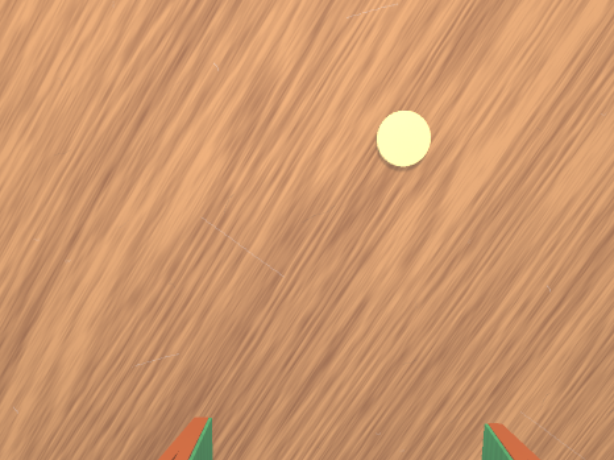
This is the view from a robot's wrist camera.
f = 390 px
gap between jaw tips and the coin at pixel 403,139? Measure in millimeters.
106 millimeters
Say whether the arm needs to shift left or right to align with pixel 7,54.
Left
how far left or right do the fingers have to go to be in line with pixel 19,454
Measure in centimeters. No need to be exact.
Left: 13 centimeters
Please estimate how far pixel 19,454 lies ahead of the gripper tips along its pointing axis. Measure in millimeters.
36 millimeters
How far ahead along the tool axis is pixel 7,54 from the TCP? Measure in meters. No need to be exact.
0.03 meters
